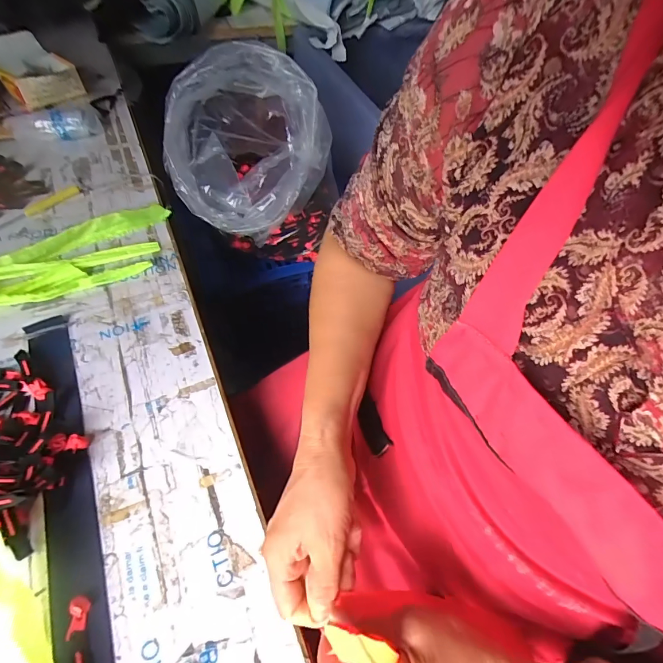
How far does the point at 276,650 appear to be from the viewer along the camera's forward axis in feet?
0.94

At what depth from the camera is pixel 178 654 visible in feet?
0.92

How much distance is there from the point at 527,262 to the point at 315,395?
18.7 centimetres

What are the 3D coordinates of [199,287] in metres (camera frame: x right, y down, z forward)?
(-0.238, -0.080, 0.685)

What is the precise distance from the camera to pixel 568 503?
177 mm

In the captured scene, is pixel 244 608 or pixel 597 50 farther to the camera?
pixel 244 608

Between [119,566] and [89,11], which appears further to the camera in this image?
[89,11]

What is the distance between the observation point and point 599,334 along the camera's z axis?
0.18 m

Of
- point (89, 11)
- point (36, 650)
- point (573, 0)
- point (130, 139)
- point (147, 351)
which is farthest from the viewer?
point (89, 11)

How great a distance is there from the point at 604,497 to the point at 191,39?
3.608 feet

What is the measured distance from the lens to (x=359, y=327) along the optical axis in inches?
13.49

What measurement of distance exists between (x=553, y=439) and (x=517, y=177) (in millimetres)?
125

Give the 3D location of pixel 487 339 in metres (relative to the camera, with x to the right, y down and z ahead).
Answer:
(0.083, 0.004, 0.202)

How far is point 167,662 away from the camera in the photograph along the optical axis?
277 mm

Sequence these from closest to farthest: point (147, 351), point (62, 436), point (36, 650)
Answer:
point (36, 650) → point (62, 436) → point (147, 351)

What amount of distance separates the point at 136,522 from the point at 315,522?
172 millimetres

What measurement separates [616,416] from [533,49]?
0.558 ft

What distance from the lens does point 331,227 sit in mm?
369

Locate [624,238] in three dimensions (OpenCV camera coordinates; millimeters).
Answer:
(123, -39, 159)

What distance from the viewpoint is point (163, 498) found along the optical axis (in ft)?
1.10

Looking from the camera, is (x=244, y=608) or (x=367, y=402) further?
(x=367, y=402)

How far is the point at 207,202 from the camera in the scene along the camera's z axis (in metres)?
0.58

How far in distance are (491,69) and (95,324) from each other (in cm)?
43.4
